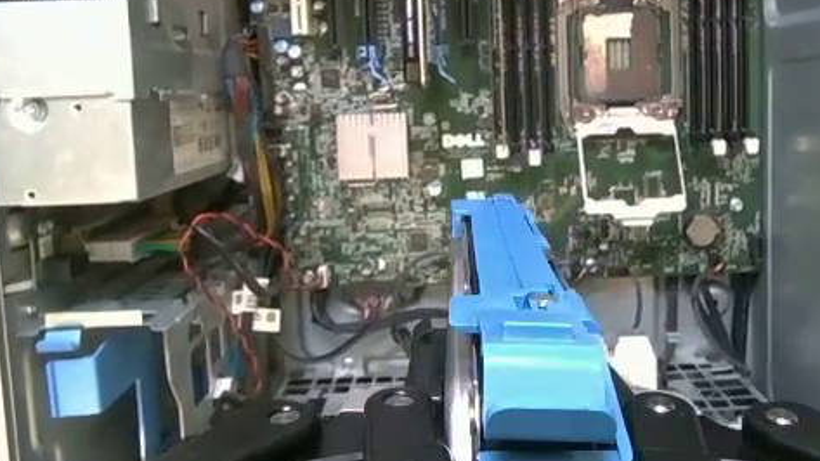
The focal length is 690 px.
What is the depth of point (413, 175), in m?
0.44
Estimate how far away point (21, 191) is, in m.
0.30
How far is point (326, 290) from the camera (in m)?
0.46
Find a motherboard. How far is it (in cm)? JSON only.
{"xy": [503, 6], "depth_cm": 43.1}
